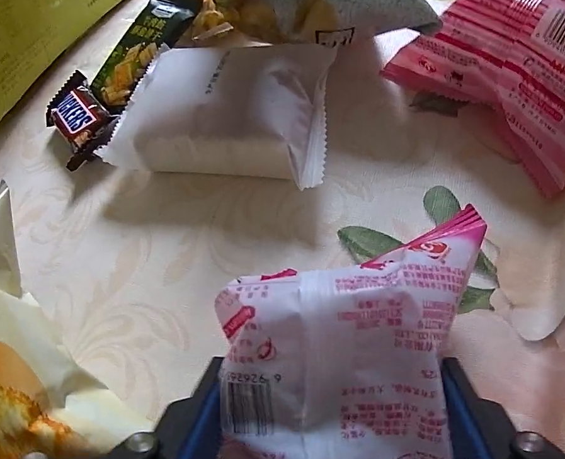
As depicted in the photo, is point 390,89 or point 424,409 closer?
point 424,409

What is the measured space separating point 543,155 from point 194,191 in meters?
0.161

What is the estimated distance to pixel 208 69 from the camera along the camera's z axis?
0.171 meters

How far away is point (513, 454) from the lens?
2.41 inches

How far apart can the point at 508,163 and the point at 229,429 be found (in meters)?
0.164

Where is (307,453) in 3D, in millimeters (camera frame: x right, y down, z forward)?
(5, 58, 89)

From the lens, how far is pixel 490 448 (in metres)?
0.065

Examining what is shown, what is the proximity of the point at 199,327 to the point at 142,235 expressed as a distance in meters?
0.054

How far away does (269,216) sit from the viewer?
16.3 centimetres

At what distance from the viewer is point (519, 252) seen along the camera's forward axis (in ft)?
0.453

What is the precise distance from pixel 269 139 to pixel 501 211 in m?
0.103

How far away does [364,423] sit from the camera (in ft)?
0.293

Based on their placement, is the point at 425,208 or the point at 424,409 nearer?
the point at 424,409

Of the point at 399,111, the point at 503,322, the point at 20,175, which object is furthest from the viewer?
the point at 20,175

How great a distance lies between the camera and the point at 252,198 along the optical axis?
0.554ft

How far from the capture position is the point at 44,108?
0.789ft

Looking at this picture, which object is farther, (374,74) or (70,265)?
(374,74)

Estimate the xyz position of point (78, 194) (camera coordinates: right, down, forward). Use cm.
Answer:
(-11.2, -2.1, 19.0)

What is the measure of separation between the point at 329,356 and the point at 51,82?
0.301 metres

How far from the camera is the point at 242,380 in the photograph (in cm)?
9.8

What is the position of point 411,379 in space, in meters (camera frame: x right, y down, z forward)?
(0.033, 0.038, 0.090)

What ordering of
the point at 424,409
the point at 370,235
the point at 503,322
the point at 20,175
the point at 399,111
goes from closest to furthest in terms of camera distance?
the point at 424,409 → the point at 503,322 → the point at 370,235 → the point at 399,111 → the point at 20,175

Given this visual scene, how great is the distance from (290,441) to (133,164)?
0.143 metres
